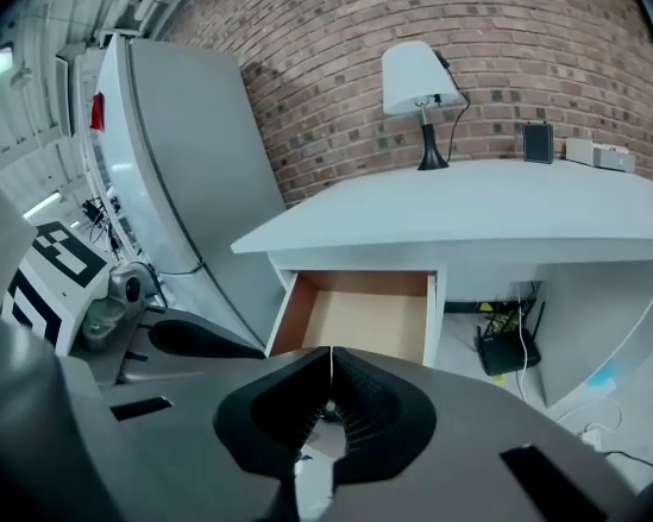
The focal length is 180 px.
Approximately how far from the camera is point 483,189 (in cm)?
21.0

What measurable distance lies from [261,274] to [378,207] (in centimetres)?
57.8

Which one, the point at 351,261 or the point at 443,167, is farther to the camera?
the point at 443,167

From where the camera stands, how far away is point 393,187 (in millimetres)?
359

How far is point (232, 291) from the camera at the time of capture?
585mm

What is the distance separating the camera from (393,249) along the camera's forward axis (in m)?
0.232

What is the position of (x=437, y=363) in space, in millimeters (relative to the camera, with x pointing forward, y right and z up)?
(629, 466, -442)

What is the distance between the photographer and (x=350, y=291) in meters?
0.427

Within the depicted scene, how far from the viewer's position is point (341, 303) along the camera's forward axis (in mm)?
427

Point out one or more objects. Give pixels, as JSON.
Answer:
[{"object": "router", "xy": [506, 351]}, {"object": "lamp", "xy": [420, 83]}]

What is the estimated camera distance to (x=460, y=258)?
192mm

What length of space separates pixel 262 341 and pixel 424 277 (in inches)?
25.81

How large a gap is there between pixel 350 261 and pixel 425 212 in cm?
13.2

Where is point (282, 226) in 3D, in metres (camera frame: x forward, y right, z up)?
(0.320, -0.081, 0.063)

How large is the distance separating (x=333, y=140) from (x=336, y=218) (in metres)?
0.566

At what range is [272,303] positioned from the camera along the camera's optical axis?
0.753 meters

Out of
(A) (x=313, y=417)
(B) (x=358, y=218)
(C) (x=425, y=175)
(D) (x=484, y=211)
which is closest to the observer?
(A) (x=313, y=417)

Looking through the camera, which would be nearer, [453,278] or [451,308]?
[453,278]
